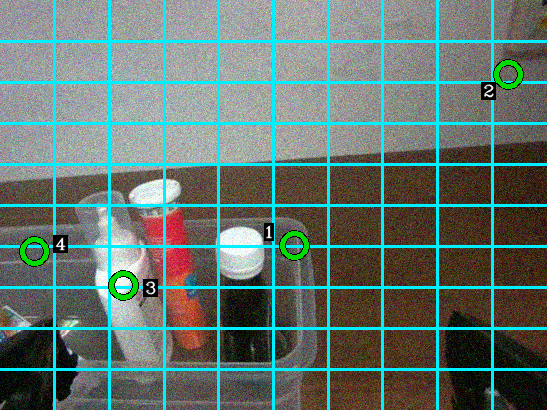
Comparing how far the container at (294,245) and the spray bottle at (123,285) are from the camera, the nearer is the spray bottle.
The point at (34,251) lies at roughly 294 mm from the camera.
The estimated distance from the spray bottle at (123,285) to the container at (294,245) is 115 mm.
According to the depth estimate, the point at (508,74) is 563 mm from the camera.
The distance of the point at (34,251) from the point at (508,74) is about 645 mm.
